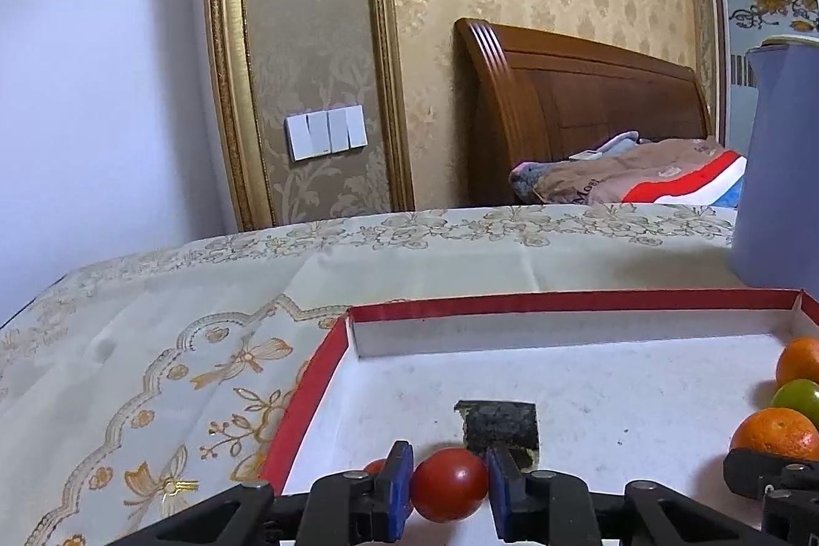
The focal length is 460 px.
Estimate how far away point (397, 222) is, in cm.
53.3
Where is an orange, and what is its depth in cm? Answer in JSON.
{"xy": [783, 431], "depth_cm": 15.7}
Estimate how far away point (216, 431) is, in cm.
23.2
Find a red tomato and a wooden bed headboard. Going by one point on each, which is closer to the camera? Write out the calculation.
Red tomato: pixel (447, 490), depth ~ 13.1 cm
Wooden bed headboard: pixel (553, 96), depth ~ 119.2 cm
Compare the depths: 13.1 < 119.2
Closer to the camera: red tomato
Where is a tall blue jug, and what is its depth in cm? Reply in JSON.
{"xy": [816, 201], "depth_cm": 27.5}
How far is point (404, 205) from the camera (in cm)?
104.2
